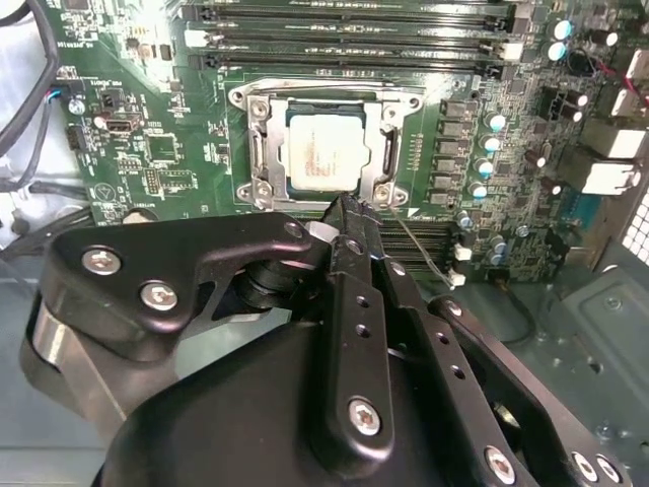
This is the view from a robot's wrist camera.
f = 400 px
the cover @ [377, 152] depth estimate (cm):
22.2
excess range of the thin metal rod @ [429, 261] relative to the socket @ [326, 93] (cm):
5.4
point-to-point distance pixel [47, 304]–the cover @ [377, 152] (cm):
18.2
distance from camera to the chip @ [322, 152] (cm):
22.0
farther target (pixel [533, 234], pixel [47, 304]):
pixel [533, 234]
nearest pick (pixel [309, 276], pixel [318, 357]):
pixel [318, 357]
